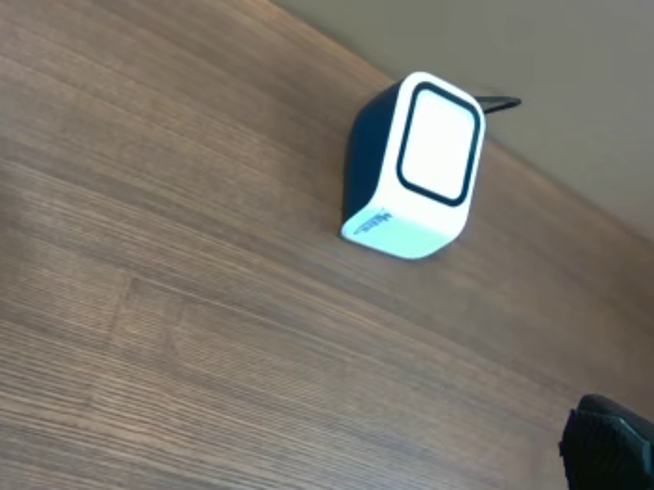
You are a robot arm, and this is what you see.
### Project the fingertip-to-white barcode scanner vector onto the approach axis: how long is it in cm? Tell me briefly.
36.8cm.

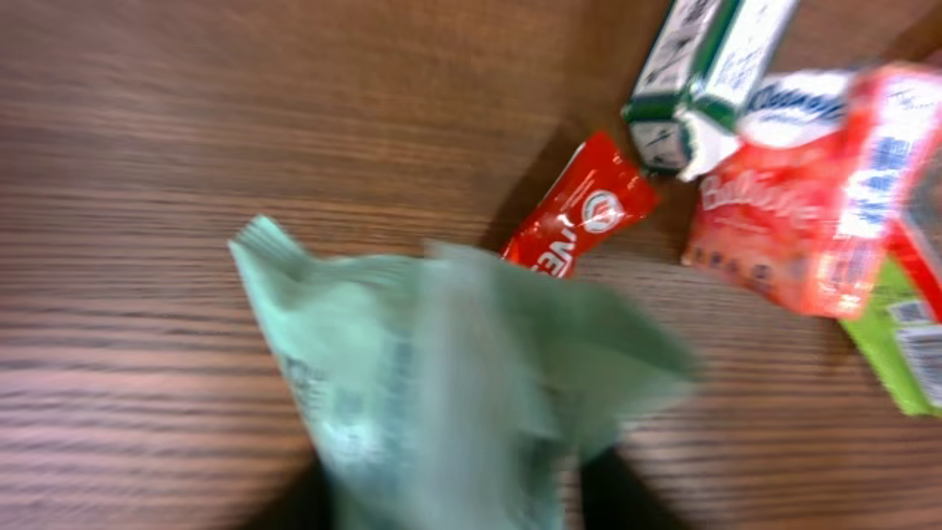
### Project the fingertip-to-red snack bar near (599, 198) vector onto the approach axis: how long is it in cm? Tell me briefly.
7.6cm.

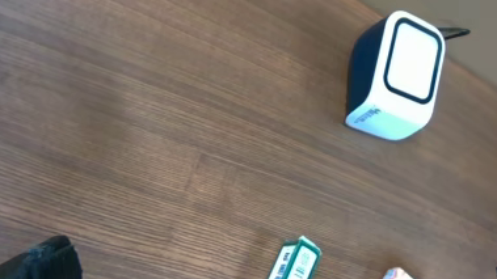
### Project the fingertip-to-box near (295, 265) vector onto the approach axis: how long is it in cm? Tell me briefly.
19.4cm.

